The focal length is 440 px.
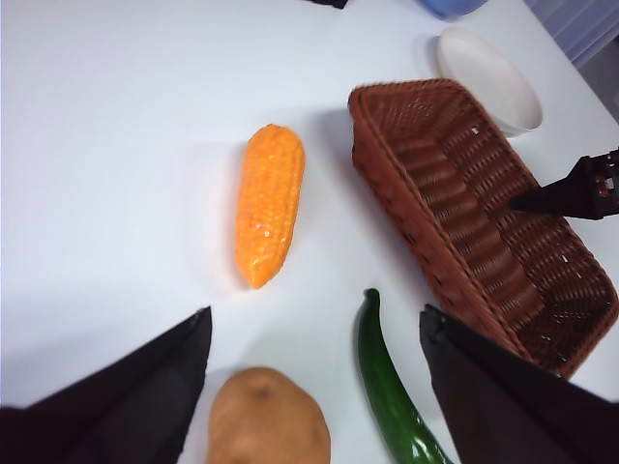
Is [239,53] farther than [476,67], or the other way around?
[476,67]

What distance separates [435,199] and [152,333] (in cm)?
29.2

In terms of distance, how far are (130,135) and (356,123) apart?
176mm

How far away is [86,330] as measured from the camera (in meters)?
0.26

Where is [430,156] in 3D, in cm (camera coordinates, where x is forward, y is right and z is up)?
(47.3, 12.3, 8.3)

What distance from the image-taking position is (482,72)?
0.70 m

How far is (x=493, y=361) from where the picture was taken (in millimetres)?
95

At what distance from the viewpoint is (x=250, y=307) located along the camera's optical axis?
31.5cm

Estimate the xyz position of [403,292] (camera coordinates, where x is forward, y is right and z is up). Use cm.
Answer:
(39.0, 7.7, -5.3)

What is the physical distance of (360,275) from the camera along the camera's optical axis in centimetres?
37.6

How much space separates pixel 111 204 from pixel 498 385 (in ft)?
0.93

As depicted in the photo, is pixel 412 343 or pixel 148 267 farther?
pixel 412 343

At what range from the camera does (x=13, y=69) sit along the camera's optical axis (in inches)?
12.52

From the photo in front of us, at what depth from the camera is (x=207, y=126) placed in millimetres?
378

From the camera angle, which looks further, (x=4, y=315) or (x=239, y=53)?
(x=239, y=53)

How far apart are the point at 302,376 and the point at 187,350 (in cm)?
21.2

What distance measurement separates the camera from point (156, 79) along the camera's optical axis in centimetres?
37.7

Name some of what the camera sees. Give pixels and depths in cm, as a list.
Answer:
- potato (269, 420): 21.0 cm
- basket (455, 222): 43.6 cm
- green cucumber (392, 396): 29.6 cm
- corn (269, 203): 30.5 cm
- white bowl (488, 78): 69.5 cm
